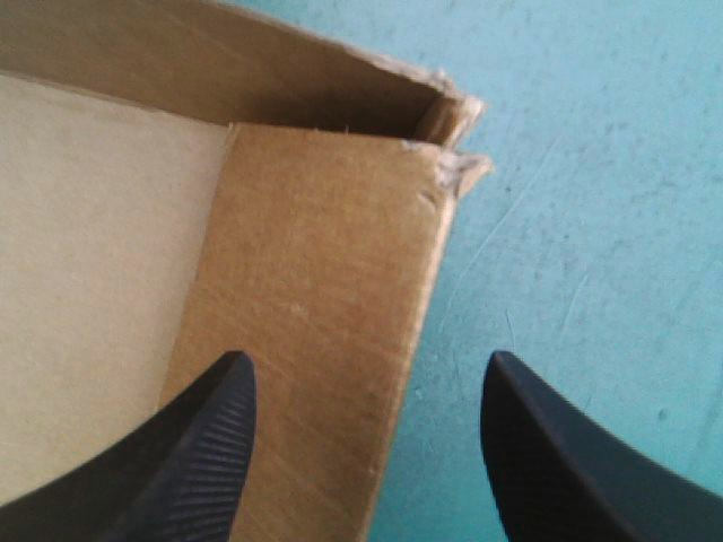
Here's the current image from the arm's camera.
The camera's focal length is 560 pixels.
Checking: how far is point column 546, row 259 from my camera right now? Somewhere near 23.0 cm.
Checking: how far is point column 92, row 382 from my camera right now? Somewhere near 22.3 cm.
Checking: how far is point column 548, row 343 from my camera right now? Somewhere near 23.2 cm.
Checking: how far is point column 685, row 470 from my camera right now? Somewhere near 23.7 cm.
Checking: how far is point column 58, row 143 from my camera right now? Somewhere near 21.8 cm.
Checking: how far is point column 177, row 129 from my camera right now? Somewhere near 22.0 cm.
